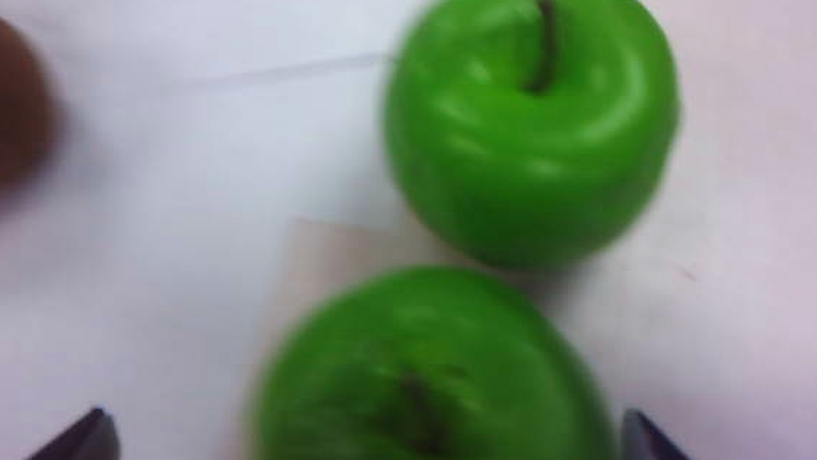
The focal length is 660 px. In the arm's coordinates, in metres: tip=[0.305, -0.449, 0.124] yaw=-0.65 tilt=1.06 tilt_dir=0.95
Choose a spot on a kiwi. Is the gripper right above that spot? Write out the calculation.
Kiwi: at (3, 118)
Going straight down, the gripper lands at: (384, 454)
Offset right in the picture ≈ -0.116 m
Offset up in the picture ≈ 0.089 m
Picture right, in the arm's axes = (cos(yaw), sin(yaw)) = (cos(-0.65), sin(-0.65)) = (0.796, -0.605)
Picture up, in the arm's axes = (-sin(yaw), cos(yaw)) = (0.605, 0.796)
Move = offset right * picture right + offset up * picture up = -0.116 * (0.796, -0.605) + 0.089 * (0.605, 0.796) = (-0.038, 0.141) m
Target = tip + move = (0.305, -0.449) + (-0.038, 0.141) = (0.267, -0.308) m
Distance to move = sqrt((-0.038)^2 + 0.141^2) = 0.146 m
Lined up (within 0.02 m)? 0.146 >= 0.02, so no
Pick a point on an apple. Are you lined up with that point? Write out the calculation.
Apple: at (530, 102)
Going straight down, the gripper lands at: (384, 454)
Offset right in the picture ≈ 0.031 m
Offset up in the picture ≈ 0.076 m
Picture right, in the arm's axes = (cos(yaw), sin(yaw)) = (cos(-0.65), sin(-0.65)) = (0.796, -0.605)
Picture up, in the arm's axes = (-sin(yaw), cos(yaw)) = (0.605, 0.796)
Move = offset right * picture right + offset up * picture up = 0.031 * (0.796, -0.605) + 0.076 * (0.605, 0.796) = (0.071, 0.042) m
Target = tip + move = (0.305, -0.449) + (0.071, 0.042) = (0.376, -0.407) m
Distance to move = sqrt(0.071^2 + 0.042^2) = 0.082 m
Lined up (within 0.02 m)? 0.082 >= 0.02, so no
